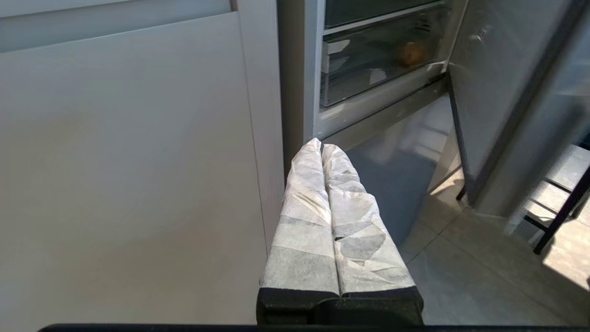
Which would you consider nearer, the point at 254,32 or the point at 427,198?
the point at 254,32

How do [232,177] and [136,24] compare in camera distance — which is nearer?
[136,24]

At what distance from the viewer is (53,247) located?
0.43m

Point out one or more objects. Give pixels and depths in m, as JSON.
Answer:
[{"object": "beige cabinet panel", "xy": [129, 161], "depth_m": 0.441}]

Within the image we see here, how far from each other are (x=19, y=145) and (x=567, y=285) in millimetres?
1821

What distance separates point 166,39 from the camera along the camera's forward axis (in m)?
0.39

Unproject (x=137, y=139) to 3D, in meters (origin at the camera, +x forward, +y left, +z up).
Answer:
(0.432, 0.224, 0.043)

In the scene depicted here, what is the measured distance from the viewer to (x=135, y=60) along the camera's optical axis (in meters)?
0.38

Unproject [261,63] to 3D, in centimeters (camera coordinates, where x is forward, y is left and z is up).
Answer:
(50.2, 5.3, 17.6)

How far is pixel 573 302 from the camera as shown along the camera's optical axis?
3.978 feet

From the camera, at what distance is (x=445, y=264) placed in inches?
52.89

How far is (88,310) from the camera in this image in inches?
21.04

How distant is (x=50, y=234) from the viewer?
1.381 ft

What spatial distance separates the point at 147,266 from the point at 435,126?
850 mm

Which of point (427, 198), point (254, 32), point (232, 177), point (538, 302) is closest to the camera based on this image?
point (254, 32)

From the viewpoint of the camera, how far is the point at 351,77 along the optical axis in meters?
0.68

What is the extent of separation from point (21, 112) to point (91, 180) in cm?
11.8

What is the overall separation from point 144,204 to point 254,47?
0.31 metres
